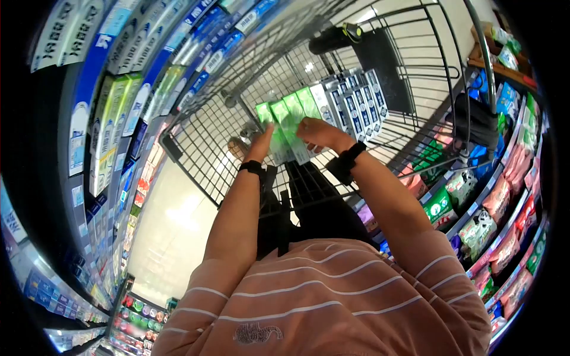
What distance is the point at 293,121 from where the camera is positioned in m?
0.549

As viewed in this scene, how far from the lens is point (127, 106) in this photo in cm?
32.9

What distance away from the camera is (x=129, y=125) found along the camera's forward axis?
392 mm

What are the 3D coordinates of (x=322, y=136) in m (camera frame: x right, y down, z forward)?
(0.098, -0.081, 0.362)

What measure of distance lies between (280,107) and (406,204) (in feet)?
1.421

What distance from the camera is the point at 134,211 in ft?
3.675

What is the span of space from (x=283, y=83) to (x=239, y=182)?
401 mm

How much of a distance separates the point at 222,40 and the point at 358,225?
34.65 inches

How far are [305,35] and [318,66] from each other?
130 millimetres

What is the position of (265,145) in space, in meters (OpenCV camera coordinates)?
(-0.025, -0.084, 0.493)

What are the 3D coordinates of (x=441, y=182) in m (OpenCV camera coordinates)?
(1.048, 0.042, 0.788)

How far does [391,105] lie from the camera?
45.8 centimetres

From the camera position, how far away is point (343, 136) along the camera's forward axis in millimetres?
334

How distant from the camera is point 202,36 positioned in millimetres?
425

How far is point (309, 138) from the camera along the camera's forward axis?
39.9 centimetres

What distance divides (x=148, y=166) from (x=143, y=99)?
627mm

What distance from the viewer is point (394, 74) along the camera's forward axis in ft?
1.217

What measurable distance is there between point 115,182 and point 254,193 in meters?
0.544
